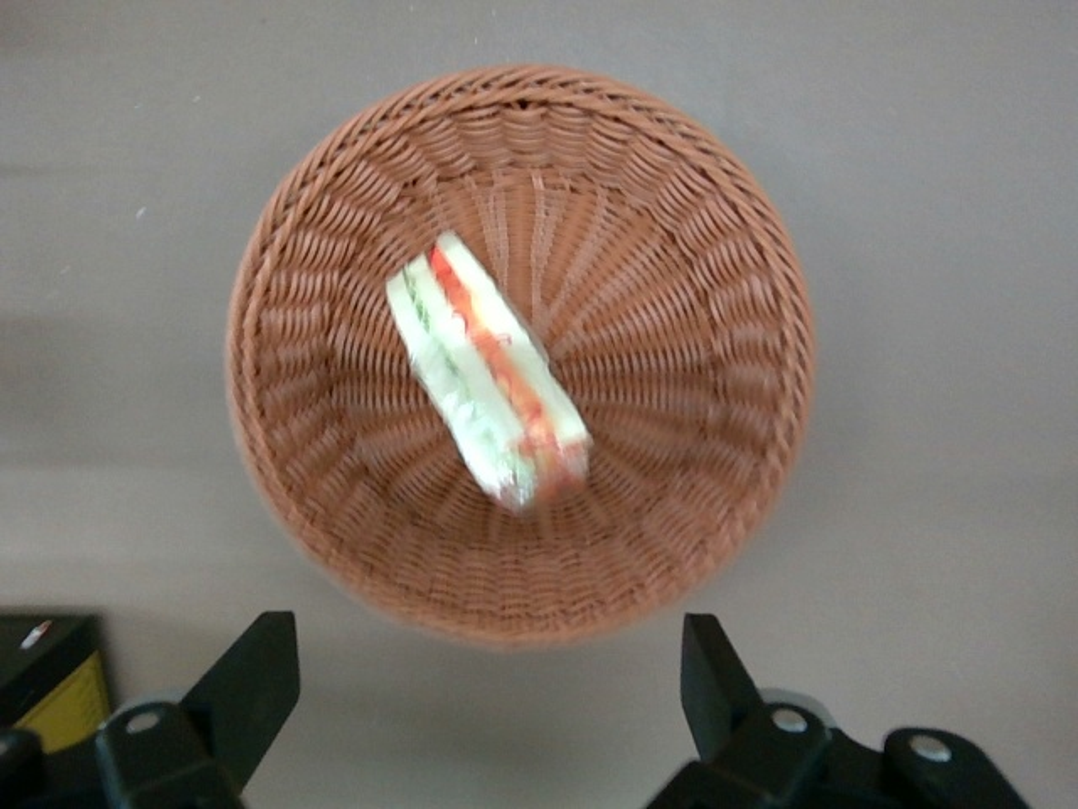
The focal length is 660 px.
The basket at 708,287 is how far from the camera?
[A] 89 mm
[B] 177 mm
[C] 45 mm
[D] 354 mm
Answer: D
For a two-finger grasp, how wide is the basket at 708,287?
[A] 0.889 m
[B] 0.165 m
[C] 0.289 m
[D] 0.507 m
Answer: C
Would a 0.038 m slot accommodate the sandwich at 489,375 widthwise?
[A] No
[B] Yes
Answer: A
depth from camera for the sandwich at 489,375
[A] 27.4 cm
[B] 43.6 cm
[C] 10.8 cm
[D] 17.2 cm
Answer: A
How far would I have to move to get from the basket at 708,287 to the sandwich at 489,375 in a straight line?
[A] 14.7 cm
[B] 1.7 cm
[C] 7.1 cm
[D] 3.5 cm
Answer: A
